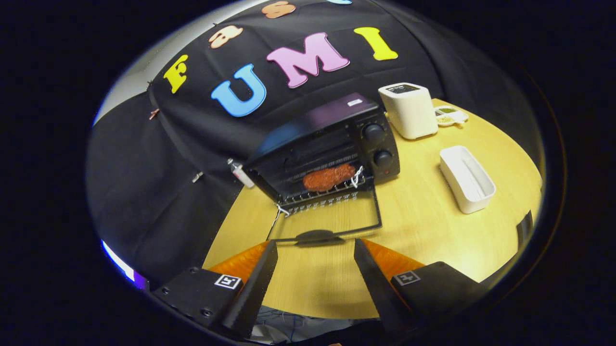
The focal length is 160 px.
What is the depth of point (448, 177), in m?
0.221
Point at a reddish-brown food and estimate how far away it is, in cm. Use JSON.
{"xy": [328, 177], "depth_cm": 32.1}
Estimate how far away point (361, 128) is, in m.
0.246
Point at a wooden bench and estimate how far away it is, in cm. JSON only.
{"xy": [418, 226], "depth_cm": 21.2}
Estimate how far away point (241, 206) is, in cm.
63.7
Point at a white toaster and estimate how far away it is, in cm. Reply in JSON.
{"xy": [409, 110], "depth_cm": 31.4}
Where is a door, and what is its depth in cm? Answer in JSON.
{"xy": [332, 216], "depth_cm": 34.1}
